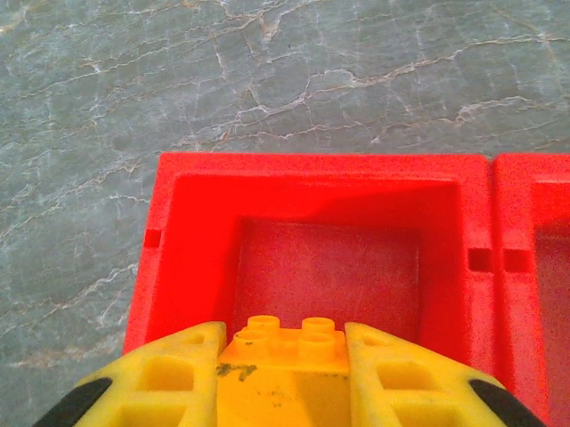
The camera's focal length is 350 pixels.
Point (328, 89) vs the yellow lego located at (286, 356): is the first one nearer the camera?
nope

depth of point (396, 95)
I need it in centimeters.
20.8 centimeters

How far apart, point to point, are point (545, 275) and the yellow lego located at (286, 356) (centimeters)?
15.5 centimeters

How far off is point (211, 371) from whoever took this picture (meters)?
0.066 meters

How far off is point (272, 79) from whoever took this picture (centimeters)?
23.0 centimeters

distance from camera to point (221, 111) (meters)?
0.231 meters

